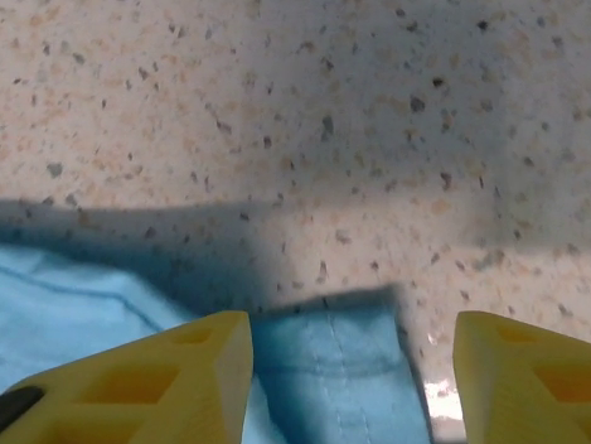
> The blue cloth @ (24, 310): left or right of the hand?
[A] left [B] right
A
> How much farther forward along the gripper's axis is the blue cloth @ (24, 310) than the fingertips?
[A] 3.3 cm [B] 4.9 cm
A
